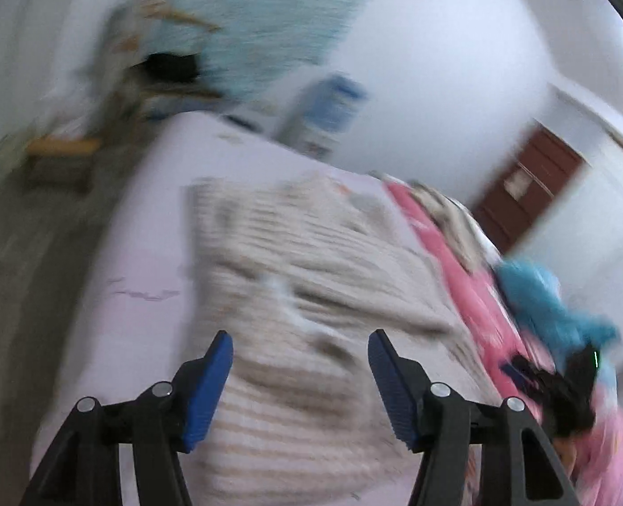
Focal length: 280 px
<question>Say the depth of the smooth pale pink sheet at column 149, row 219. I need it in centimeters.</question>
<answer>In camera coordinates, the smooth pale pink sheet at column 149, row 219 has a depth of 23.8 centimeters.</answer>
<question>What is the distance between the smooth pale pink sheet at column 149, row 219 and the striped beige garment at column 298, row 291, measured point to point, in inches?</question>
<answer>The direct distance between the smooth pale pink sheet at column 149, row 219 and the striped beige garment at column 298, row 291 works out to 6.4 inches.</answer>
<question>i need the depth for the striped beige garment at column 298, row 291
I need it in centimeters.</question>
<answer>Looking through the camera, the striped beige garment at column 298, row 291 is about 24.3 centimeters away.</answer>
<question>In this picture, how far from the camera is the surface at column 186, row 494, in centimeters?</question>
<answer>The range from the camera to the surface at column 186, row 494 is 3.5 centimeters.</answer>
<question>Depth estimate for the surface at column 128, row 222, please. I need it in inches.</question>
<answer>The camera is separated from the surface at column 128, row 222 by 8.8 inches.</answer>
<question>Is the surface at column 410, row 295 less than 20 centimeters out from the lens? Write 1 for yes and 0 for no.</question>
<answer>0</answer>
